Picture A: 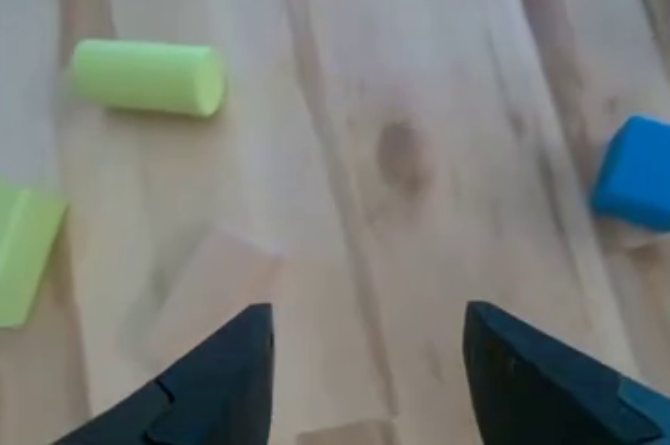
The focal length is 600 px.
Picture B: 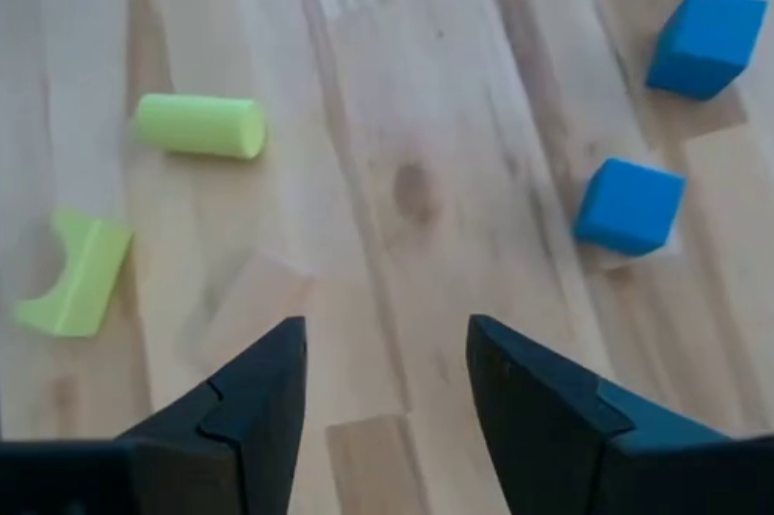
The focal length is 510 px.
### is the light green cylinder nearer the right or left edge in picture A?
left

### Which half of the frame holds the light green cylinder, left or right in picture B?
left

